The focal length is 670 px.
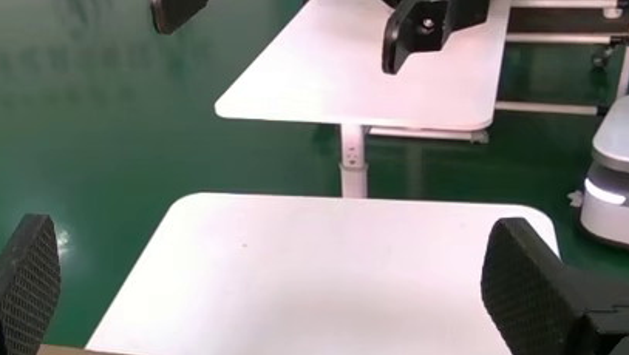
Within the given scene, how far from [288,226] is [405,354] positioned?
0.969 feet

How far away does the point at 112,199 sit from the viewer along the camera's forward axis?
92.74 inches

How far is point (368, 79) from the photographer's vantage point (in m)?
1.474

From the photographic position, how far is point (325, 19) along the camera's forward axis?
6.101 ft

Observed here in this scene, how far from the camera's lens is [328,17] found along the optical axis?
1875mm

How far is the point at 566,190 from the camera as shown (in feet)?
6.930

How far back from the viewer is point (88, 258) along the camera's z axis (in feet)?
6.765

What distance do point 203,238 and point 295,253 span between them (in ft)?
0.483

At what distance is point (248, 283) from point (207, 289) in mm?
55

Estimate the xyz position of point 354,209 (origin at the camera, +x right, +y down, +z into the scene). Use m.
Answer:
(0.057, 0.049, 1.037)

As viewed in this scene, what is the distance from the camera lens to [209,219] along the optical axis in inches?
40.77

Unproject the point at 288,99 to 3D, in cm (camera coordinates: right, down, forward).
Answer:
(-6.0, -16.4, 143.0)

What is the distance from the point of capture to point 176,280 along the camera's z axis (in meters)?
0.916

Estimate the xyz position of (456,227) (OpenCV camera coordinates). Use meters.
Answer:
(0.197, 0.072, 0.978)

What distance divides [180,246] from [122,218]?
135.5cm

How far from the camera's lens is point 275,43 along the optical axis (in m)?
1.727

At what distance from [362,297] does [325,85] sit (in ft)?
2.286
